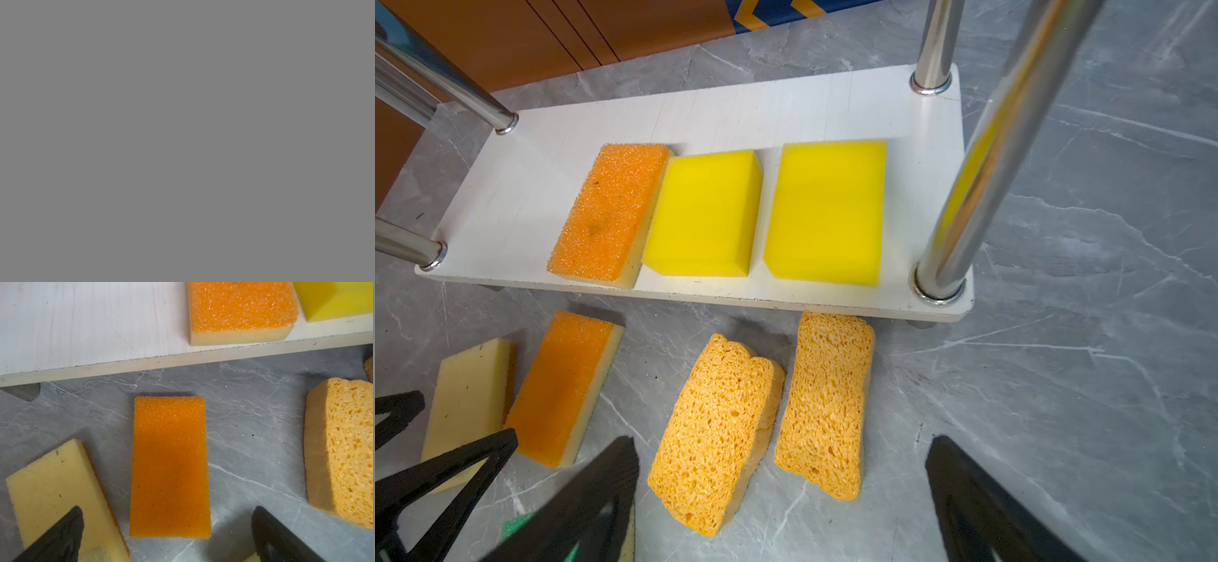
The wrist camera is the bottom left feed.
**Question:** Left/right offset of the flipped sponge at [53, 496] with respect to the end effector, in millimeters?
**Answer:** 97 millimetres to the left

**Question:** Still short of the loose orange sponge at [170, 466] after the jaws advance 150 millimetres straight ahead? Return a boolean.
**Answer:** False

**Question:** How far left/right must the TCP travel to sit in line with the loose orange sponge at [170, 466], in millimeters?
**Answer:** 3 millimetres to the right

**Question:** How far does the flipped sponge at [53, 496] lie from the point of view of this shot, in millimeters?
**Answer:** 152 millimetres

